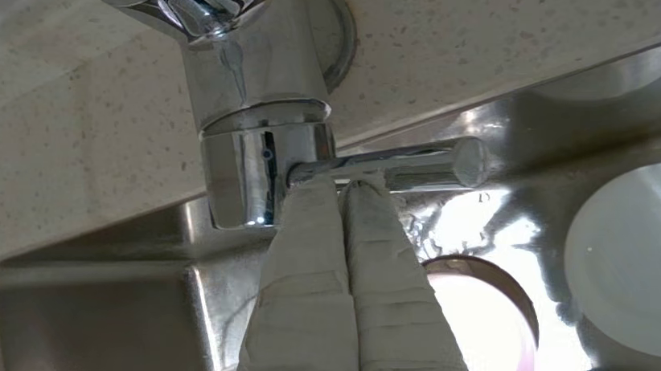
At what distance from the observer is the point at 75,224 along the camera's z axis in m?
0.294

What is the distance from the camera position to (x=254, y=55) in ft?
0.557

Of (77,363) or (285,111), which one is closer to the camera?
(285,111)

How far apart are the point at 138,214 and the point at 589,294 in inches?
12.33

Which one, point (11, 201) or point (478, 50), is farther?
point (11, 201)

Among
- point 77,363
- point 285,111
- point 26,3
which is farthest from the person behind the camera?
point 77,363

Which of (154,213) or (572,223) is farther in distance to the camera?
(572,223)

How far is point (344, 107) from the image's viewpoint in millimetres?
238

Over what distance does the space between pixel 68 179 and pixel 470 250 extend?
0.966ft

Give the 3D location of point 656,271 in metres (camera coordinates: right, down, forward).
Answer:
(0.221, 0.059, 0.365)

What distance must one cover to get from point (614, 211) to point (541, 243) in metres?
0.052

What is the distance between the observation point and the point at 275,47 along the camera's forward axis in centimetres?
17.2

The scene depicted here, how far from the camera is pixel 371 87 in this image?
9.24 inches

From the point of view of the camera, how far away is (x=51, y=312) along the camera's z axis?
0.356m

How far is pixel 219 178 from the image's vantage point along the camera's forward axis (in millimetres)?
176

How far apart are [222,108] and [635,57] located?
0.157 m

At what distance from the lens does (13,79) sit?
0.307 metres

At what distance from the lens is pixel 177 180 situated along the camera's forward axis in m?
0.270

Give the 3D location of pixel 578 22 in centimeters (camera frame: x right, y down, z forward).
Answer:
(9.3, -6.1, 20.8)

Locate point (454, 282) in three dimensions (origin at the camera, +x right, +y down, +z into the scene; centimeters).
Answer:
(9.8, 7.7, 41.6)

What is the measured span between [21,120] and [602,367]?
43.3cm

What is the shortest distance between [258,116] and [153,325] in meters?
0.334

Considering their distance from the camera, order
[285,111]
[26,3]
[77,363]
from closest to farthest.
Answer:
[285,111] → [26,3] → [77,363]
